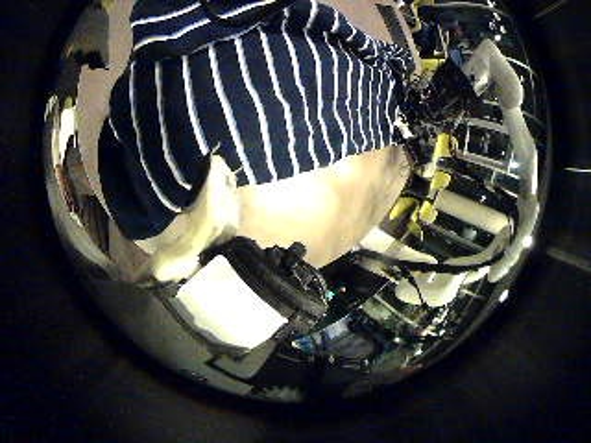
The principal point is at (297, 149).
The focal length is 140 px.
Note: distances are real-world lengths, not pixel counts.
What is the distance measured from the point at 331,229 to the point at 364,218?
0.122 metres

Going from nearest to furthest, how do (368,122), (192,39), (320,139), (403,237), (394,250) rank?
(192,39), (320,139), (368,122), (394,250), (403,237)

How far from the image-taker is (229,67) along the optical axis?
0.380 ft

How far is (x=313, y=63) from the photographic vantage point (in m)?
0.157

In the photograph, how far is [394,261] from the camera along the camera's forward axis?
303 mm

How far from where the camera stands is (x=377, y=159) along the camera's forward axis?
28.9 centimetres

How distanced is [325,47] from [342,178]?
0.693ft

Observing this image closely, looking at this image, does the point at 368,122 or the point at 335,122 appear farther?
the point at 368,122

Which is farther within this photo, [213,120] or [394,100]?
[394,100]

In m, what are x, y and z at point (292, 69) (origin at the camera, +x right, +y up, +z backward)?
(-0.006, 0.092, -0.148)

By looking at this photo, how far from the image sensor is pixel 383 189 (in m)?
0.335

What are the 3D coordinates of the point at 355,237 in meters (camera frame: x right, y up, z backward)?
(0.158, -0.241, -0.326)

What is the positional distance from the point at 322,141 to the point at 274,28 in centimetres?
15.3

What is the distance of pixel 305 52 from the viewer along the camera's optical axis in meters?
0.148

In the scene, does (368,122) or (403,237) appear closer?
(368,122)

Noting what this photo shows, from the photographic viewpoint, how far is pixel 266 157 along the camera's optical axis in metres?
0.156

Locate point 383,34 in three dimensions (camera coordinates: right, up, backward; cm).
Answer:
(20.8, 28.0, -23.9)

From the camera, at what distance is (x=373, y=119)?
0.814 feet

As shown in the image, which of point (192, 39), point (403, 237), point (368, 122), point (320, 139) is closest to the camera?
point (192, 39)

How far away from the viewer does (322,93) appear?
0.176 metres

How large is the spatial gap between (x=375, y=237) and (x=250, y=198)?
1.618 ft

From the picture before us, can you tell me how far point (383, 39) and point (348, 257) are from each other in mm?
718

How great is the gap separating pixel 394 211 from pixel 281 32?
311.2cm
